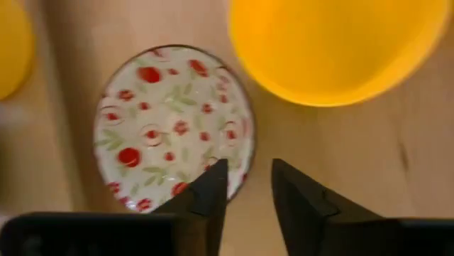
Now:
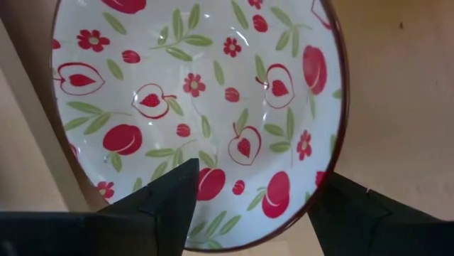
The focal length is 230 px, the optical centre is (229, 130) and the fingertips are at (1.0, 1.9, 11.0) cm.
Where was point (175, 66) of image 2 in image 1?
[171, 115]
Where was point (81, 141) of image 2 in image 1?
[104, 154]
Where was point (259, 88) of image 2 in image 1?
[220, 134]
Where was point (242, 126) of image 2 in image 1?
[208, 156]
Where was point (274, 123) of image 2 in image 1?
[227, 155]
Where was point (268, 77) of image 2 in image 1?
[226, 128]
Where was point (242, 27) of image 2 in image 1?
[213, 99]
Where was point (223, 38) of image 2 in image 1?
[202, 103]
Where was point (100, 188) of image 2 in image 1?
[110, 186]
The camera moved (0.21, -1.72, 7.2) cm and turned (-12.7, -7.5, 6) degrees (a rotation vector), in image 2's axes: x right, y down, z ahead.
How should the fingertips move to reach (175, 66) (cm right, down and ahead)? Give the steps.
Match in image 1: (171, 115)
Lens distortion: small
Corrected for the turn = (171, 115) rotated by (12.7, 7.5, -6) degrees = (197, 68)
Shift in x = 197 - 175 = 22 px
Pixels from centre = 197 - 229 = -32 px
Depth = (focal length * move right - pixels from centre * move ahead) / shift = (230 * 0.21 - (-32) * 7.2) / 22 = (48.3 - (-230.4)) / 22 = 278.7 / 22 = 12.7 cm
Right of the camera = (x - centre x) * depth / focal length = (175 - 229) * 12.7 / 230 = -3.0 cm
Down from the camera = (y - centre y) * depth / focal length = (66 - 130) * 12.7 / 230 = -3.5 cm
Offset = (right, down, depth) - fingertips = (-3.0, -3.5, 12.7) - (1.0, 1.9, 11.0) = (-4.0, -5.4, 1.7) cm
Between the fingers? no
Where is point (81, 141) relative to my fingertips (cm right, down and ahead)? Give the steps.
Match in image 1: (104, 154)
Lens distortion: small
Corrected for the turn = (104, 154) rotated by (12.7, 7.5, -6) degrees = (141, 114)
Shift in x = 141 - 81 = 60 px
Pixels from centre = 141 - 229 = -88 px
Depth = (focal length * move right - pixels from centre * move ahead) / shift = (230 * 0.21 - (-88) * 7.2) / 60 = (48.3 - (-633.6)) / 60 = 681.9 / 60 = 11.4 cm
Right of the camera = (x - centre x) * depth / focal length = (81 - 229) * 11.4 / 230 = -7.3 cm
Down from the camera = (y - centre y) * depth / focal length = (141 - 130) * 11.4 / 230 = 0.5 cm
Offset = (right, down, depth) - fingertips = (-7.3, 0.5, 11.4) - (1.0, 1.9, 11.0) = (-8.3, -1.4, 0.4) cm
Between the fingers? no
